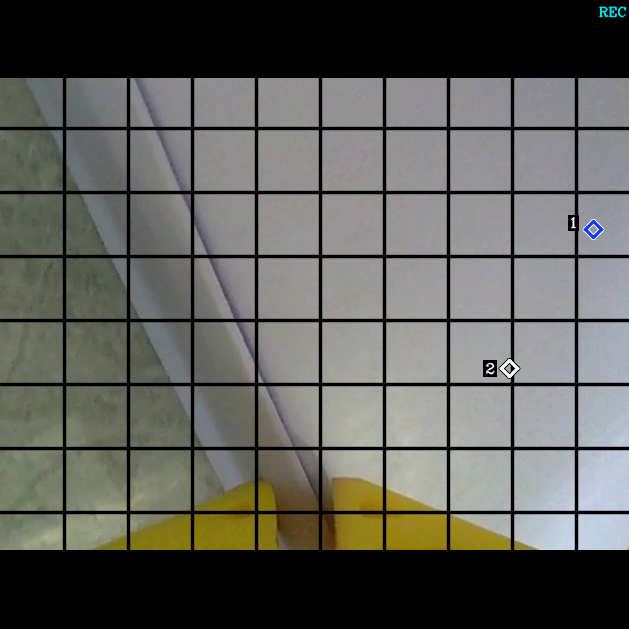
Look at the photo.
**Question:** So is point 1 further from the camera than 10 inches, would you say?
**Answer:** no

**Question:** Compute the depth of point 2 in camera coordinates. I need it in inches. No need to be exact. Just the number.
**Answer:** 7

